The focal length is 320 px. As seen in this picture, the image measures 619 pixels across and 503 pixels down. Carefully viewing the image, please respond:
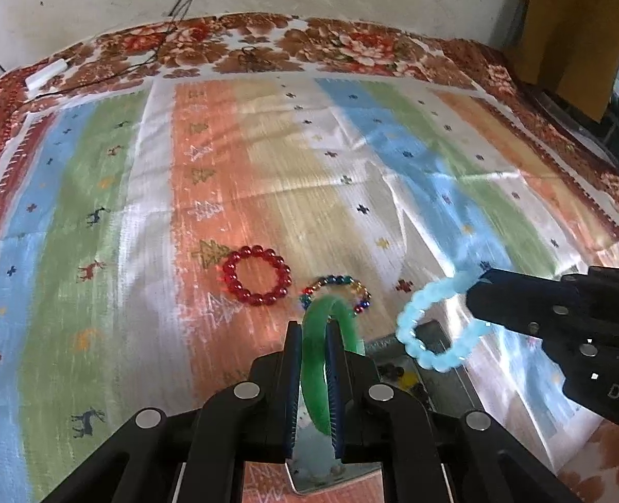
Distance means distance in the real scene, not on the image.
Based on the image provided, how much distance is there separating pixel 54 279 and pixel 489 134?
88.3cm

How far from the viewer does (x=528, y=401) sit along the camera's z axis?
0.799 ft

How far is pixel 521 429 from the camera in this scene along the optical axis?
21.6cm

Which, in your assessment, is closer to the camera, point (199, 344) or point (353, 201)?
point (199, 344)

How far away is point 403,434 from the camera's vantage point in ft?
0.198

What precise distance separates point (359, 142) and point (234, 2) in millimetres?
721

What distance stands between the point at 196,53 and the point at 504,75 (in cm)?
105.1

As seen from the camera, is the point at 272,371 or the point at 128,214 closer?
the point at 272,371

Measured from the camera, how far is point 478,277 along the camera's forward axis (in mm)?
142

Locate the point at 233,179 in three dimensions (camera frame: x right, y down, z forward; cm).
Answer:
(-10.2, -9.6, 40.8)

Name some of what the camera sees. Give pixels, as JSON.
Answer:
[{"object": "green bangle", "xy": [333, 312]}]

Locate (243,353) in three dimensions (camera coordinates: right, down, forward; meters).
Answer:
(-0.058, 0.089, 0.263)

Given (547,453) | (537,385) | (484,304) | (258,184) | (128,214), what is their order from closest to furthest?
(484,304), (547,453), (537,385), (128,214), (258,184)

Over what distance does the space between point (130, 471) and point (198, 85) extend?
2.301 ft

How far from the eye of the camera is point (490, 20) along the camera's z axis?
90.8cm

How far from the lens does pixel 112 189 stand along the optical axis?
1.206 ft

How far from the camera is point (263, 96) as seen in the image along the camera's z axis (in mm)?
575

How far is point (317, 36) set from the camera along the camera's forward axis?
2.609 ft
